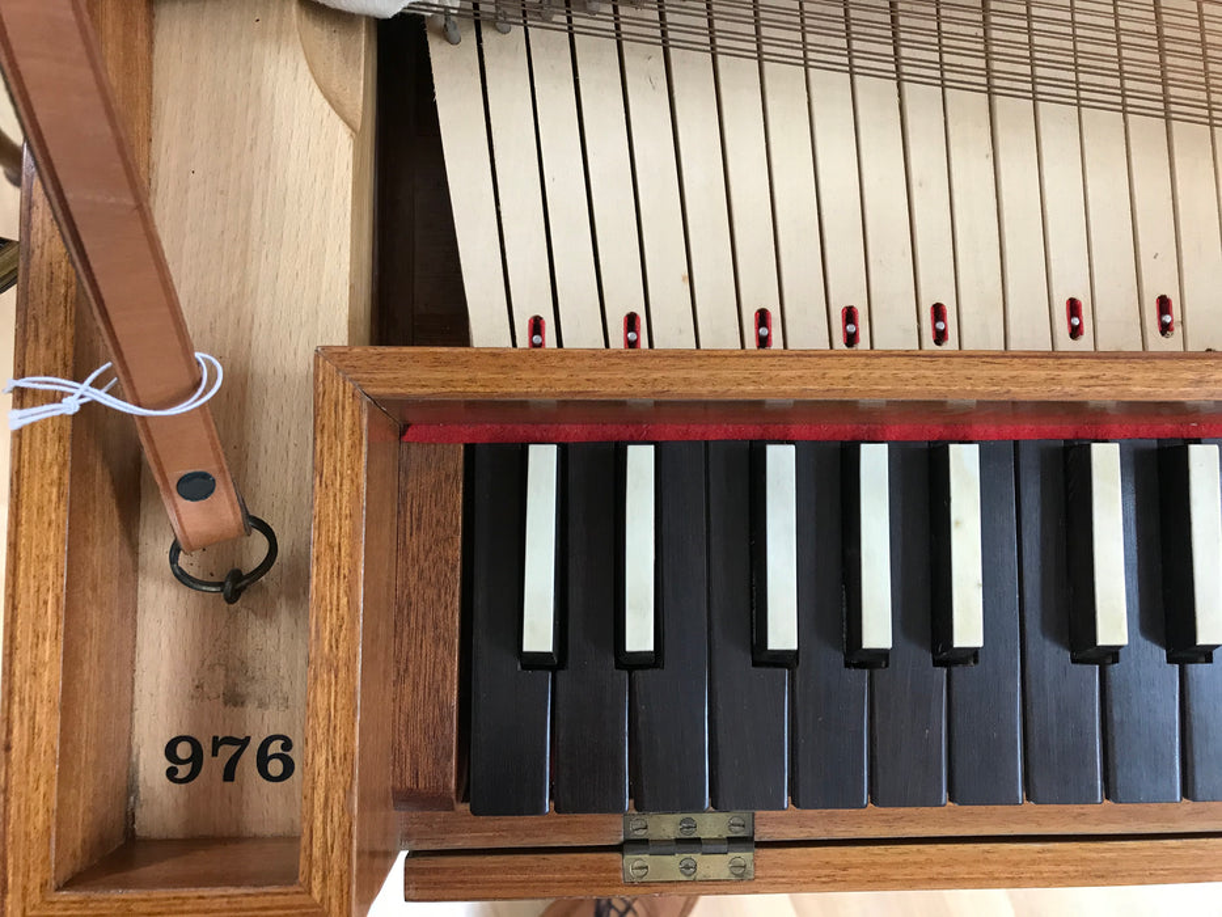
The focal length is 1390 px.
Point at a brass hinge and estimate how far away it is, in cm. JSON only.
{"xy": [689, 848], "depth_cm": 41.8}
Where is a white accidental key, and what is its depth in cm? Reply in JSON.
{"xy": [540, 556], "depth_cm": 40.0}
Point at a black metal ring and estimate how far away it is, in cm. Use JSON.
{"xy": [235, 574], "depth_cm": 38.4}
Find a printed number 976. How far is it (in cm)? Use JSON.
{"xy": [235, 746], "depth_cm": 39.0}
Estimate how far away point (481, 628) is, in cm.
40.7
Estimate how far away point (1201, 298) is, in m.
0.43
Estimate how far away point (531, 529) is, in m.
0.40
